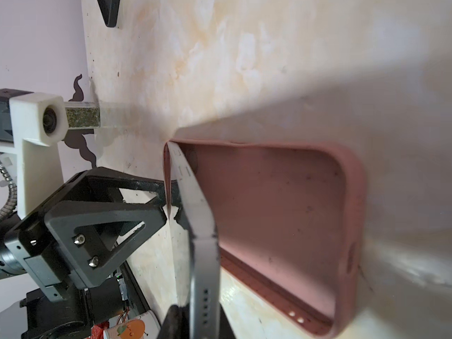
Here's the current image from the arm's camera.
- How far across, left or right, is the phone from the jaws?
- Right by 0.3 centimetres.
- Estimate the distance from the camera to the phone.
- 6.4 centimetres.
